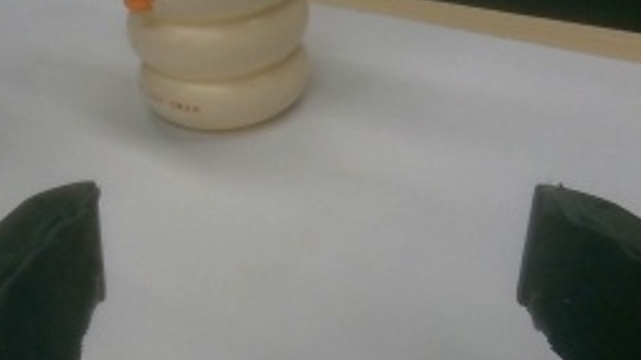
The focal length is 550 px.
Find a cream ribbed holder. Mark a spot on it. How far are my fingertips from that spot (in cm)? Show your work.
Where the fingertips would meet: pixel (303, 207), depth ≈ 11.2 cm
Cream ribbed holder: pixel (214, 1), depth ≈ 26.4 cm
Forward = object depth − fingertip depth = 26.4 − 11.2 = 15.2 cm
Right of the fingertips ≈ -3.1 cm
Down from the fingertips ≈ -9.0 cm
Distance = √(forward² + right² + down²) = √(15.2² + (-3.1)² + (-9.0)²) = 17.9 cm
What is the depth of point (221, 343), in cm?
20.7
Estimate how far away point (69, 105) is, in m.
0.354
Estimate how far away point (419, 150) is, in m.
0.292
